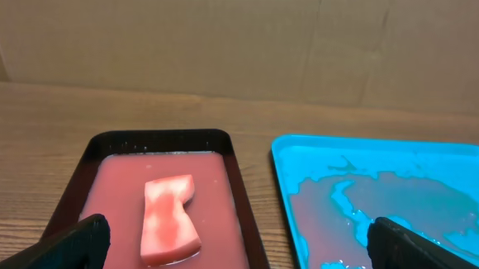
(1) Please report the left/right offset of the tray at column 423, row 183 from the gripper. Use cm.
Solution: right 27.0
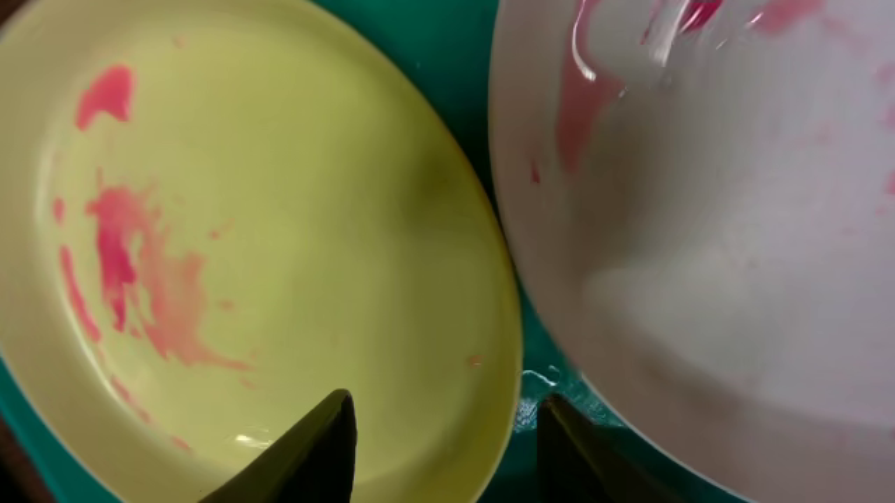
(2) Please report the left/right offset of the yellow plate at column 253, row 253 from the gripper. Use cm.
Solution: left 6.0
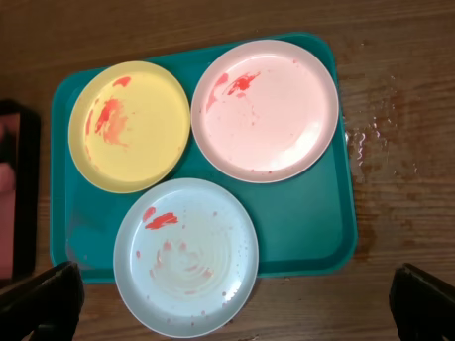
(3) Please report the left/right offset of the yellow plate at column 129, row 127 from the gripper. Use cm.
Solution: left 15.3
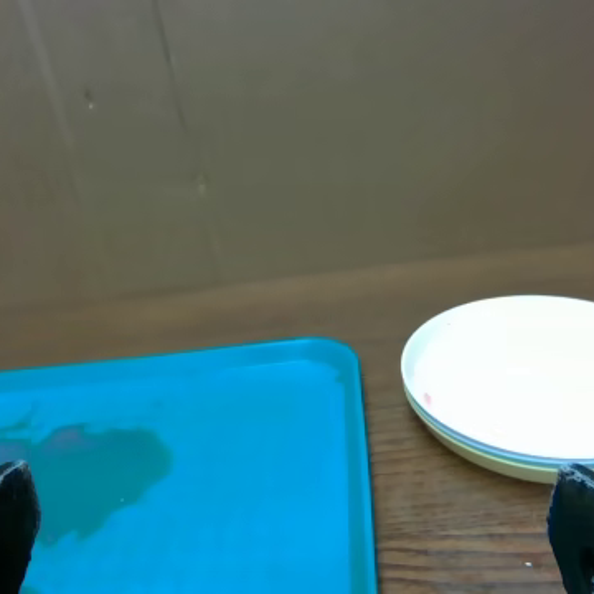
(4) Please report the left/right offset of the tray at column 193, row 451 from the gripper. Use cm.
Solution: left 7.1
